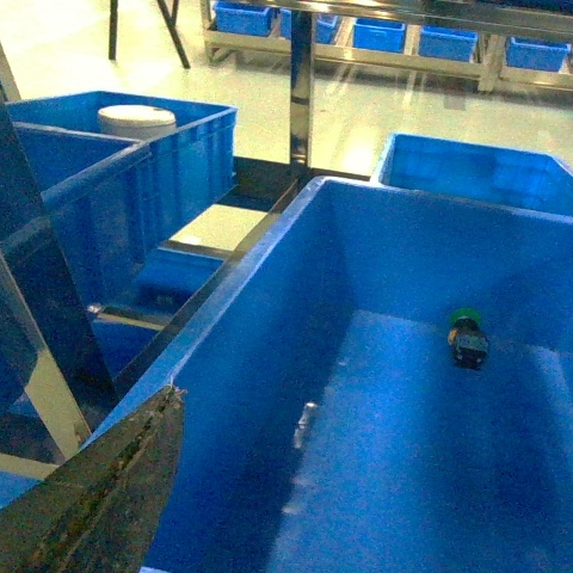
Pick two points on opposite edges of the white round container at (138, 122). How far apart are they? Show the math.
Actual span: about 13.9 cm
Opposite edges: (99, 122), (174, 122)
Apparent span = 174 - 99 = 75 px
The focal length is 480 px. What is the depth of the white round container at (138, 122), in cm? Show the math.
Distance from the camera = focal length * actual span / apparent span = 480 * 13.9 / 75 = 89.0 cm
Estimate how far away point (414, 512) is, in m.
0.396
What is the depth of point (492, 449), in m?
0.461
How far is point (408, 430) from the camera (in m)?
0.471
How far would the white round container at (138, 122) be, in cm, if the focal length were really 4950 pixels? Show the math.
Distance from the camera = focal length * actual span / apparent span = 4950 * 13.9 / 75 = 917.4 cm
